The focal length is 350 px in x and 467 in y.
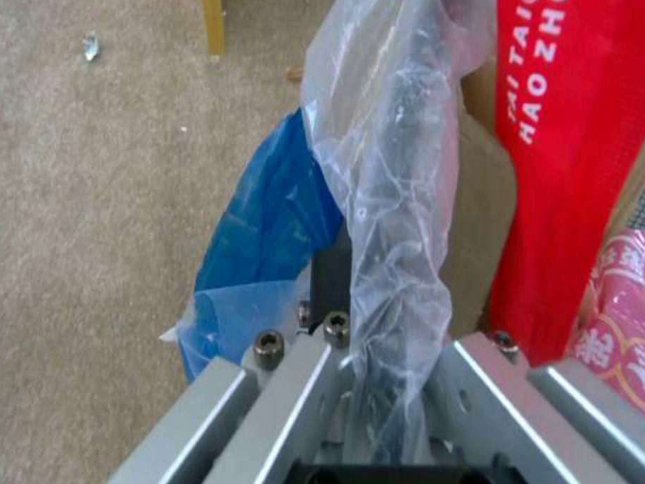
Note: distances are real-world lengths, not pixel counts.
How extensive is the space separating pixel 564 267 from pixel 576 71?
4.3cm

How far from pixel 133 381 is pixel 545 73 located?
421mm

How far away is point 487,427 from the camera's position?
0.073 m

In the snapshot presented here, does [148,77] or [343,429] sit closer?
[343,429]

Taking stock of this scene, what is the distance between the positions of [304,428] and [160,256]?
0.403m

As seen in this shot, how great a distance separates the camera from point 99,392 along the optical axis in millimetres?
370

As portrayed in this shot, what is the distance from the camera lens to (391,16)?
119mm

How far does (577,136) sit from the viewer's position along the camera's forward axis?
0.080 meters

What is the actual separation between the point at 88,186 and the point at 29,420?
0.212 m

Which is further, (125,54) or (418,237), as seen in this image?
(125,54)

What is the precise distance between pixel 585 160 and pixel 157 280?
0.428 meters

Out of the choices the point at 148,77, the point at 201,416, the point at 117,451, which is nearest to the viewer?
the point at 201,416

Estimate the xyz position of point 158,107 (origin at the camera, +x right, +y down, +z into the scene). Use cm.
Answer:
(-23.4, -14.4, 49.3)

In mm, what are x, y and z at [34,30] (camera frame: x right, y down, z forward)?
(-423, -233, 507)

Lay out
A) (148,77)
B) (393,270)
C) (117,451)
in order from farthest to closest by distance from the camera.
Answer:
(148,77) > (117,451) > (393,270)

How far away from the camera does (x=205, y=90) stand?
513 millimetres

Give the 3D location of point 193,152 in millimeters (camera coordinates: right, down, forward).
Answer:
(-178, -92, 477)

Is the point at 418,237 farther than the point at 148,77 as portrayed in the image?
No

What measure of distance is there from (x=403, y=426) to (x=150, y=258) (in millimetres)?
411

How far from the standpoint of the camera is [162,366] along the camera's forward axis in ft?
1.267

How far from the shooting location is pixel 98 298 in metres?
0.400

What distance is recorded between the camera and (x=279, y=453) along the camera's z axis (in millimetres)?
63

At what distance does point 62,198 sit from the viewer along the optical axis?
1.420ft
